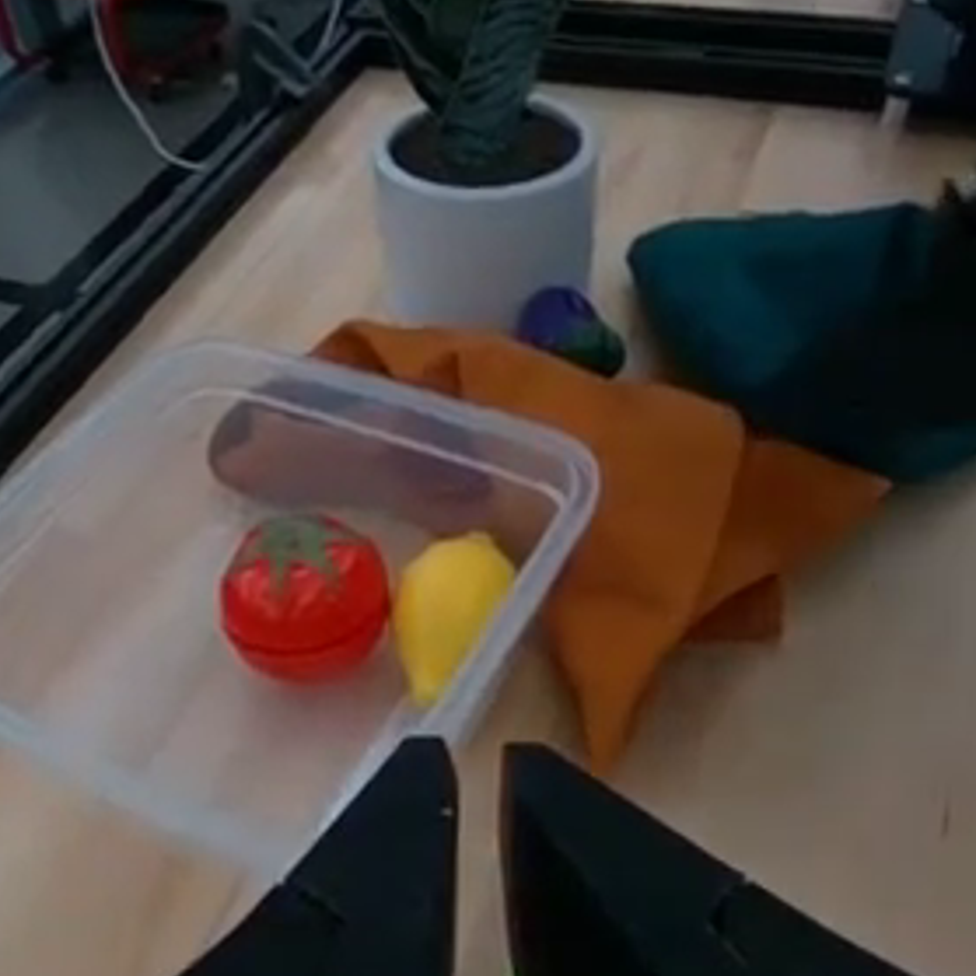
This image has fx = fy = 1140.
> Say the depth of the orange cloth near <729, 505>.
Roughly 36 centimetres
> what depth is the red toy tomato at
Roughly 35 centimetres
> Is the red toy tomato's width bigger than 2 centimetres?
Yes
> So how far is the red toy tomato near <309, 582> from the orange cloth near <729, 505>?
Roughly 14 centimetres
